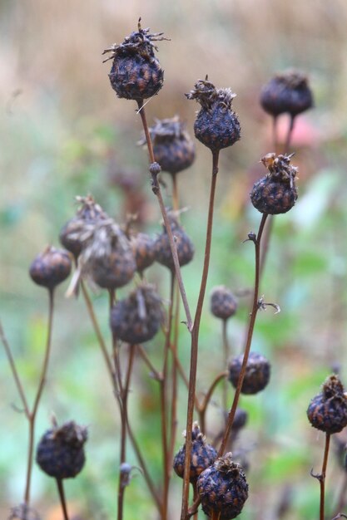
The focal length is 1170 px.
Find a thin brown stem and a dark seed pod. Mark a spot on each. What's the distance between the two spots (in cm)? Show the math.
Thin brown stem: pixel (248, 338), depth ≈ 35.9 cm
Dark seed pod: pixel (136, 66), depth ≈ 37.2 cm
Difference in the image plane ≈ 9.2 cm
Depth difference = 37.2 − 35.9 = 1.3 cm
Distance = √(difference in the image plane² + depth difference²) = √(9.2² + 1.3²) = 9.3 cm
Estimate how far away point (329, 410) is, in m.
0.385
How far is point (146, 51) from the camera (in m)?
0.374
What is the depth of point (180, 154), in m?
0.460
